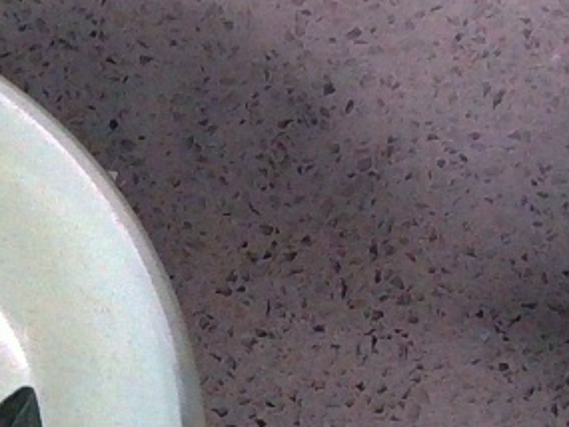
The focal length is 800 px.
1. Find the distance between pixel (228,316) and the camera. (in cm)
Somewhere near 16.2 cm.
2. Along the viewing direction, how far away is pixel (492,140), in cm?
Approximately 17.7 cm.
3. Tell me the distance from the camera to pixel (432,360). (in cm)
Around 16.7 cm.
4. Compare pixel (60,170) with pixel (236,106): which one is closer to the camera?
Should be pixel (60,170).
